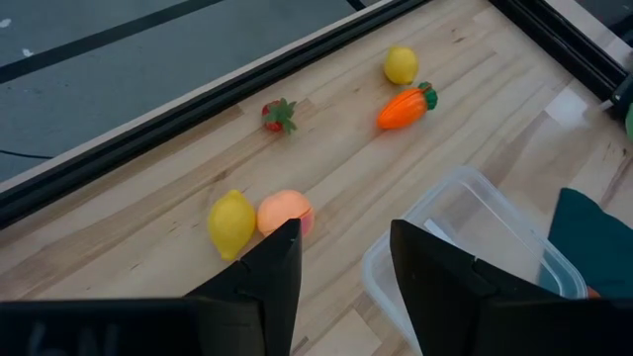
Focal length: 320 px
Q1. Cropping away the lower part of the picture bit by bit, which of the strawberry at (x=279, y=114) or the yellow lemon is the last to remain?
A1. the strawberry

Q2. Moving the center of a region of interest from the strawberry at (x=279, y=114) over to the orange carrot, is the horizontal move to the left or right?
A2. right

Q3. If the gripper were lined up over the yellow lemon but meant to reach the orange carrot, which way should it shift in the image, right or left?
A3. right

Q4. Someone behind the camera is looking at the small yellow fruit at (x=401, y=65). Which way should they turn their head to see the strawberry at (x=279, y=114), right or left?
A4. left

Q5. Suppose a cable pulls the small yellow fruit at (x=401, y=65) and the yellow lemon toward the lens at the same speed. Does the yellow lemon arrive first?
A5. yes

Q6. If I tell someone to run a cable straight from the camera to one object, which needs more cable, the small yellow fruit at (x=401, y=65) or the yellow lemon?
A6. the small yellow fruit

